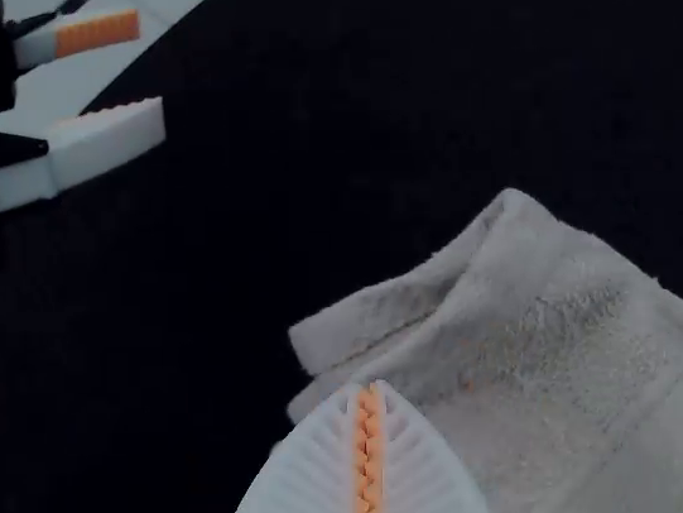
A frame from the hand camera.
Given the spot at (x=101, y=207) and the spot at (x=580, y=148), the farther one from the lens is the spot at (x=101, y=207).
Taking depth into account, the spot at (x=585, y=110) and the spot at (x=654, y=236) are 7 centimeters apart.
The camera is separated from the spot at (x=585, y=110) by 26 centimeters.
Of the spot at (x=193, y=86) and the spot at (x=654, y=236), the one sitting further away is the spot at (x=193, y=86).
Between the spot at (x=193, y=86) and the spot at (x=101, y=207), the distance is 8 centimeters.
The offset in depth of the spot at (x=192, y=84) relative to the spot at (x=525, y=19) is 7 centimeters.
